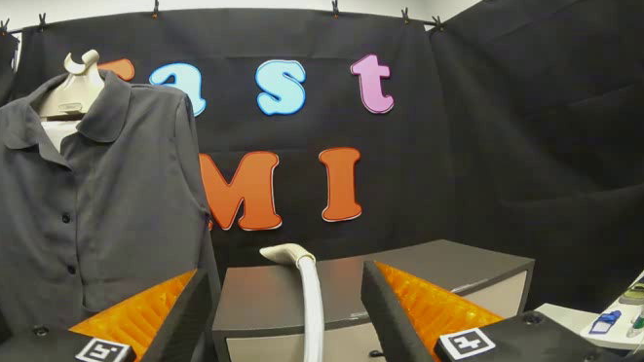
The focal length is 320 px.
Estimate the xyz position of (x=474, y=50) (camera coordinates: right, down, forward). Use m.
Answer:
(0.677, -0.609, 1.147)

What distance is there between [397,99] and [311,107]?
1.286ft

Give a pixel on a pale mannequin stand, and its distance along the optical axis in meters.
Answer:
(76, 86), 0.423 meters

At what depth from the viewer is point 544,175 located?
0.94m

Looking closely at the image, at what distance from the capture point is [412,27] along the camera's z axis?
1.36 metres

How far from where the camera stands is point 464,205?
1.30 metres

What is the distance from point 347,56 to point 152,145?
1060mm

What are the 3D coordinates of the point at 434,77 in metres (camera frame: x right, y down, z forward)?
(0.536, -0.533, 1.353)

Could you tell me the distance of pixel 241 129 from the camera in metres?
1.12

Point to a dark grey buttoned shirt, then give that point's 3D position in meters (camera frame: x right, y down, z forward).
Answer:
(92, 206), at (-0.346, 0.058, 0.396)

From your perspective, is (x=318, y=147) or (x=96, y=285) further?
(x=318, y=147)

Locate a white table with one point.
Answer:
[617,333]

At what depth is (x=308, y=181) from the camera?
3.896 feet

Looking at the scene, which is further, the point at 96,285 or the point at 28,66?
the point at 28,66

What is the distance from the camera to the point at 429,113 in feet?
4.37

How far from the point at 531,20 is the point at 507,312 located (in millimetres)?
1083

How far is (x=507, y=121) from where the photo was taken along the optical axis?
107.2cm

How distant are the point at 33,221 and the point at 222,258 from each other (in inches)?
30.44

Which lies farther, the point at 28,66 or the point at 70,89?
the point at 28,66

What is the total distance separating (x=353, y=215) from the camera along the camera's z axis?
4.047 ft
